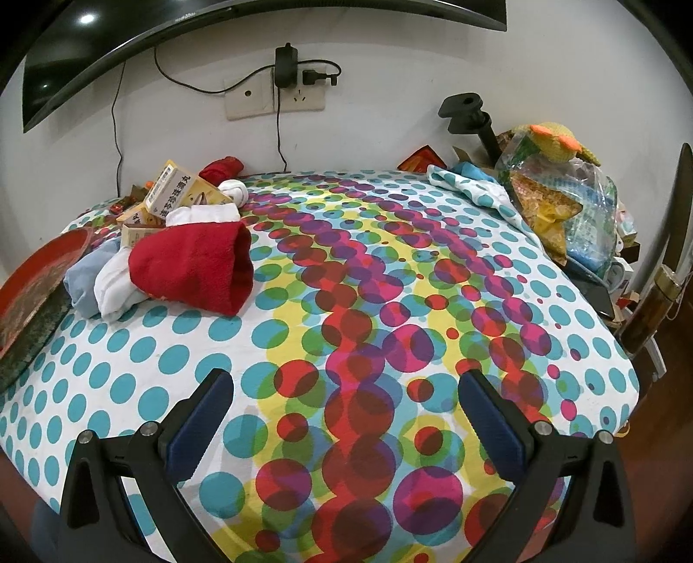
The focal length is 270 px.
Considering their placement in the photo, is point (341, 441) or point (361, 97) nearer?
point (341, 441)

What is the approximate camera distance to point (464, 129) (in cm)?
35.3

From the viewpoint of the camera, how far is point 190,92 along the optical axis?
1.002 feet

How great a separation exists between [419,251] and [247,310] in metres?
0.159

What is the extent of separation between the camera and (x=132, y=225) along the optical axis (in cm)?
20.0

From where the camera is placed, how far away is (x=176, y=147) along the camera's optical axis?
1.212 feet

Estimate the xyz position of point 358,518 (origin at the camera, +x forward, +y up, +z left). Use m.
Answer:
(0.085, -0.096, -0.006)

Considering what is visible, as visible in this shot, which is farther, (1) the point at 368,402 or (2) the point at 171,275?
(2) the point at 171,275

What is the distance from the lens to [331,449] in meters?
0.111

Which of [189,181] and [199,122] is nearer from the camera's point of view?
[189,181]

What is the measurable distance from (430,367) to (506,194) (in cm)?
33.6

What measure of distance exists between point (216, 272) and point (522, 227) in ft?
1.118

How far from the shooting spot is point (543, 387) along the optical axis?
0.128 m

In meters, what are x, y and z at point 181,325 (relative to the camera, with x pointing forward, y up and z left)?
(0.171, -0.023, 0.121)

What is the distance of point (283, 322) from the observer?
0.572 ft

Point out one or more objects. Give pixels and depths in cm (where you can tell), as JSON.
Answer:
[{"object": "sheet", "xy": [368, 303], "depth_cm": 18.8}, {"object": "tray", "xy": [30, 285]}, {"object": "red cloth", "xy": [195, 269], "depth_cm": 15.9}]

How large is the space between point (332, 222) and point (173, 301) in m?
0.182

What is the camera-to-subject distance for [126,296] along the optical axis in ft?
0.522
